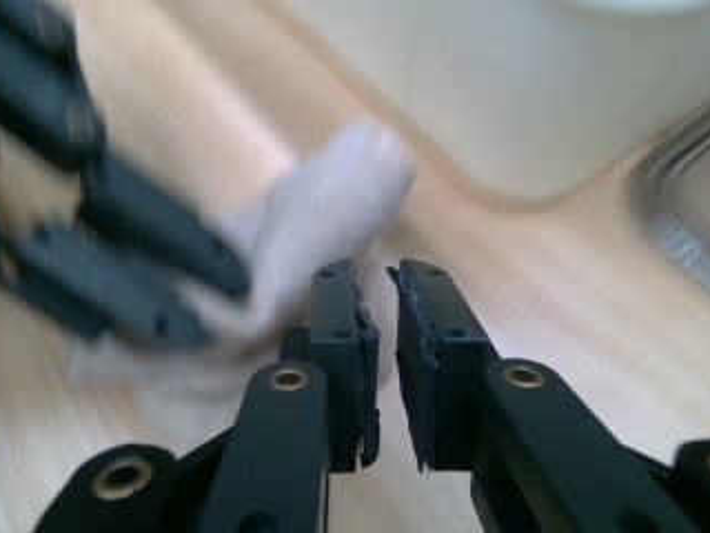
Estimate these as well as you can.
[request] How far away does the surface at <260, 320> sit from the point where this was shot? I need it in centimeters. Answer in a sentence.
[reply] From the viewpoint of this photo, the surface at <260, 320> is 10 centimeters away.
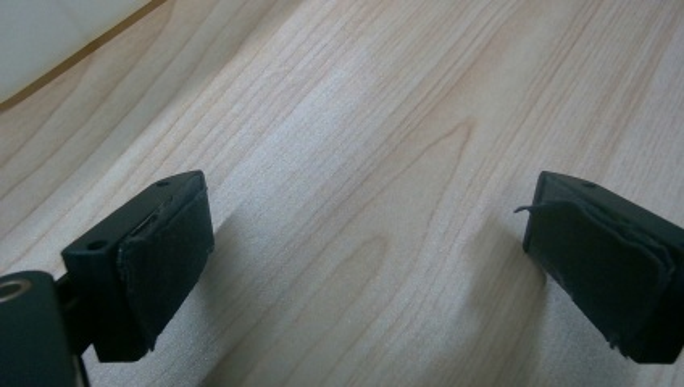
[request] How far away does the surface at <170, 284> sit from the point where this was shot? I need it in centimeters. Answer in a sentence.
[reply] From the viewpoint of this photo, the surface at <170, 284> is 7 centimeters away.
